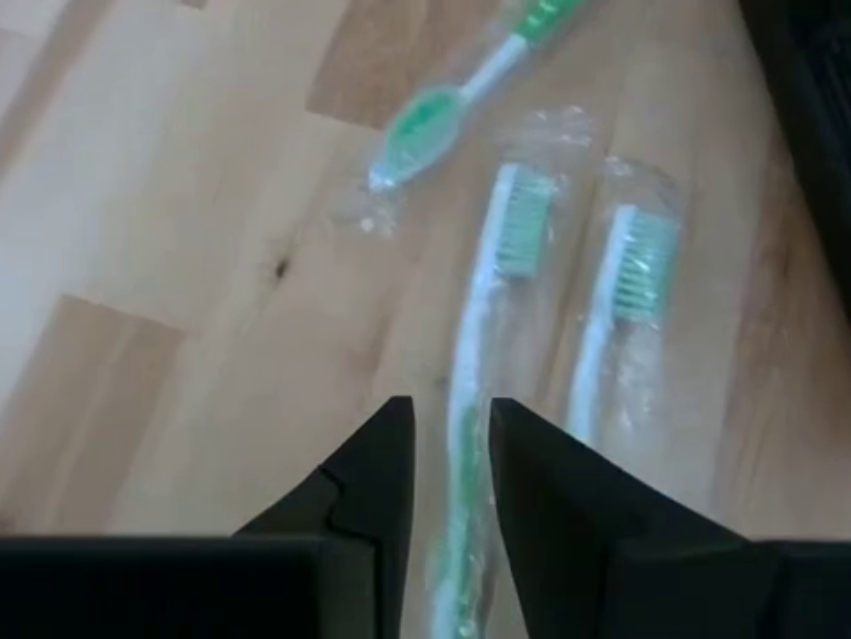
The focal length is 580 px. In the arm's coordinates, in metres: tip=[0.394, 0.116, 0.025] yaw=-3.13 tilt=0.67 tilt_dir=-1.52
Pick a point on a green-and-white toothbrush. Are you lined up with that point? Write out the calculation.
Green-and-white toothbrush: at (513, 236)
Where the gripper would land if it went straight down: (442, 442)
Error right in the picture: about 0.020 m
Error up in the picture: about 0.055 m
Picture right, in the arm's axes = (cos(yaw), sin(yaw)) = (cos(-3.13), sin(-3.13)) = (-1.000, -0.012)
Picture up, in the arm's axes = (-sin(yaw), cos(yaw)) = (0.012, -1.000)
Move = error right * picture right + error up * picture up = 0.020 * (-1.000, -0.012) + 0.055 * (0.012, -1.000) = (-0.019, -0.055) m
Target = tip + move = (0.394, 0.116) + (-0.019, -0.055) = (0.375, 0.061) m
Distance to move = sqrt((-0.019)^2 + (-0.055)^2) = 0.058 m
Lined up (within 0.02 m)? 0.058 >= 0.02, so no
